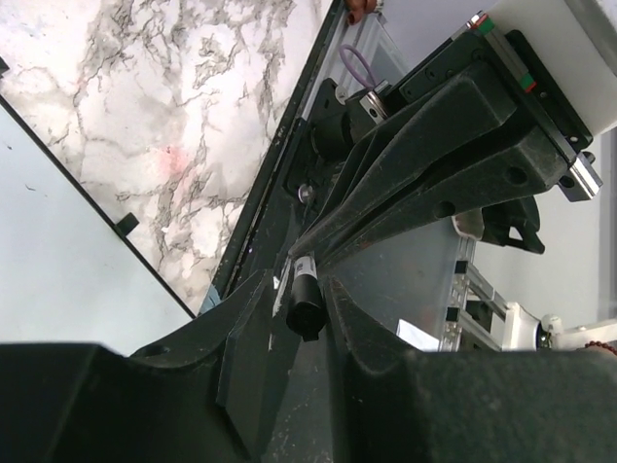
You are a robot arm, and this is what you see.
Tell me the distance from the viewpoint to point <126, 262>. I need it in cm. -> 32.6 cm
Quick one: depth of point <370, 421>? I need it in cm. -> 5.1 cm
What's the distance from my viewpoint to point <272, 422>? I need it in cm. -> 46.5 cm
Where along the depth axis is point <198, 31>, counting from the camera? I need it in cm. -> 43.0 cm
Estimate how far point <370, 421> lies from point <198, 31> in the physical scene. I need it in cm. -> 47.4 cm
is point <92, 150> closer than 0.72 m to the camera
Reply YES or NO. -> YES
